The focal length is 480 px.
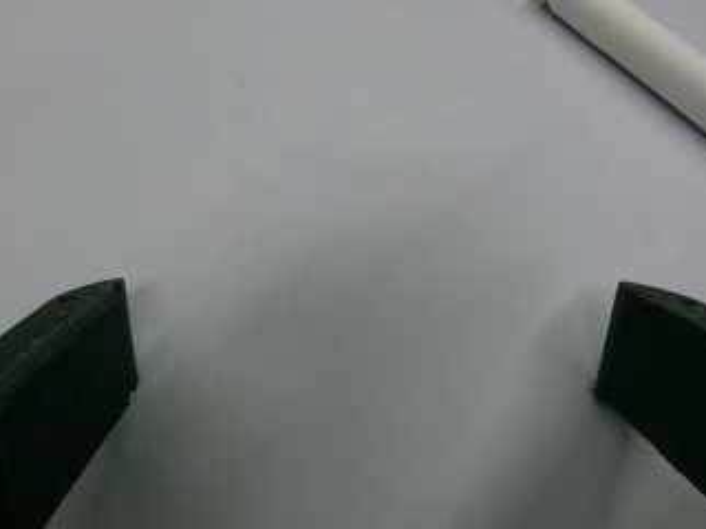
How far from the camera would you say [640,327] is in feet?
0.264

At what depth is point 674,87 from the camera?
0.431ft

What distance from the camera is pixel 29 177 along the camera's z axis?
0.389 feet

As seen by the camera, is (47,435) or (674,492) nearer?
(47,435)

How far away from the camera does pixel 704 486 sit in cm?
7.1

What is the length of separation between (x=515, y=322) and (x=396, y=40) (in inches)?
3.62

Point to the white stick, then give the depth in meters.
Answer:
[685, 89], 0.130 meters

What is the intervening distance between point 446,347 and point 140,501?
0.068 meters

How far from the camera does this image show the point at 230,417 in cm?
9.6

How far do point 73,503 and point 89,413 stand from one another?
0.078ft

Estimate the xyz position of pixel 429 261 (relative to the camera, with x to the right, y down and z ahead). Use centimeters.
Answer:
(1.8, -0.1, 11.3)

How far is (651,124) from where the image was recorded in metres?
0.134

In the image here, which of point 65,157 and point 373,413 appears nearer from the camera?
point 373,413

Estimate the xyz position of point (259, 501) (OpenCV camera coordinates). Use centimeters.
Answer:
(-1.8, 4.5, 9.0)

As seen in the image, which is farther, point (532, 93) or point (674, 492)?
point (532, 93)

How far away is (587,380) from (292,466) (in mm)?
64

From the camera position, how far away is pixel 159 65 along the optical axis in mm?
138

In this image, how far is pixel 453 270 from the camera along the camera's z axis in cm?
11.2
